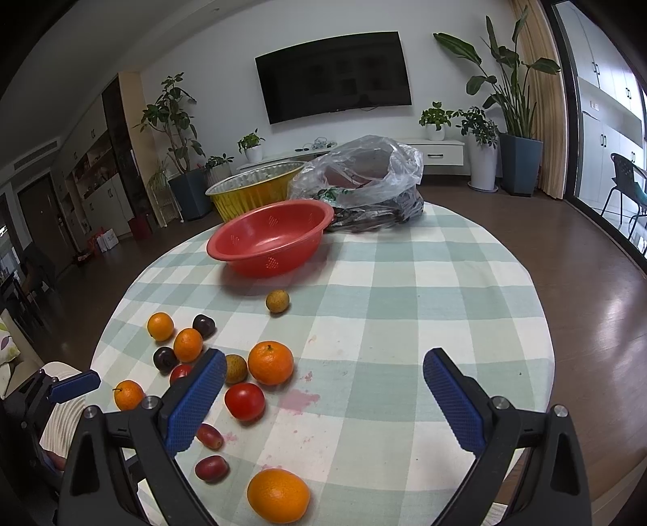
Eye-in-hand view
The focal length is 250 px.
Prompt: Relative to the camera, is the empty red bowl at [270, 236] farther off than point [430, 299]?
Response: yes

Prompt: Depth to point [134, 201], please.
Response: 8.3 ft

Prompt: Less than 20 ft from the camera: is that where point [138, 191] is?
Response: yes

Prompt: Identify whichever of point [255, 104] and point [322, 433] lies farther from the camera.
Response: point [255, 104]

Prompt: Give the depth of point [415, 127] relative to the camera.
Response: 6.1 ft

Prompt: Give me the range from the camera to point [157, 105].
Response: 5.5 ft

